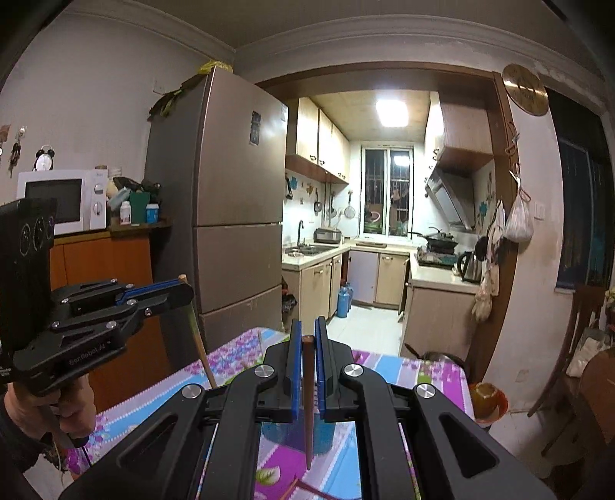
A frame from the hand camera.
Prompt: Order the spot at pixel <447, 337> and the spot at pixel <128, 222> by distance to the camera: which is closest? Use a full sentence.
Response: Depth-wise, of the spot at pixel <447, 337> and the spot at pixel <128, 222>, the nearer is the spot at pixel <128, 222>.

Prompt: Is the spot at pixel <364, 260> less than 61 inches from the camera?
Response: no

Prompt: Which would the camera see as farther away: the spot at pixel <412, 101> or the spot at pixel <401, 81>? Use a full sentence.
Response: In this photo, of the spot at pixel <412, 101> and the spot at pixel <401, 81>, the more distant one is the spot at pixel <412, 101>.

